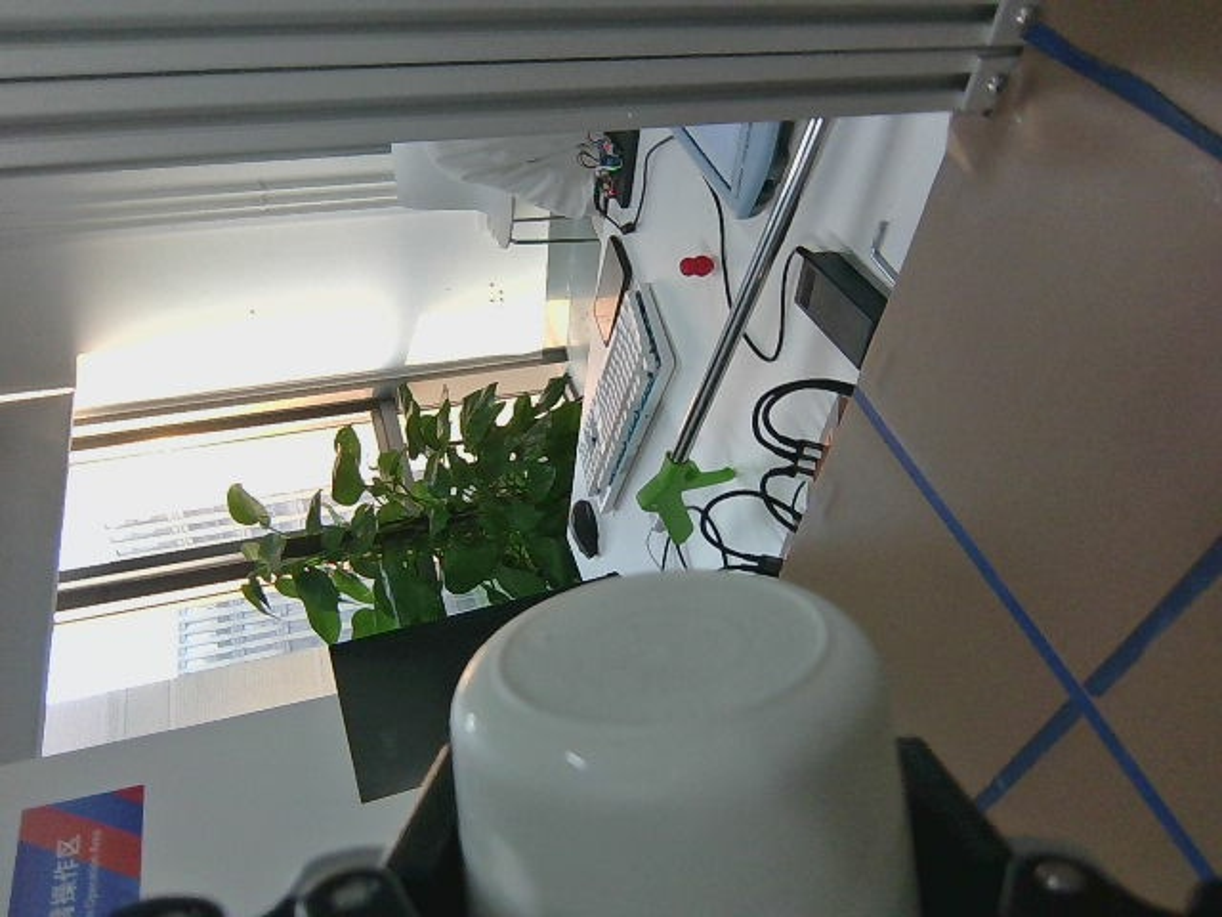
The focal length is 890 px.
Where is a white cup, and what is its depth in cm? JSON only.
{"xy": [673, 740], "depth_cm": 9.8}
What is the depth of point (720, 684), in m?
0.107
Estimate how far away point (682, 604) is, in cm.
12.6
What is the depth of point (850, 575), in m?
0.649
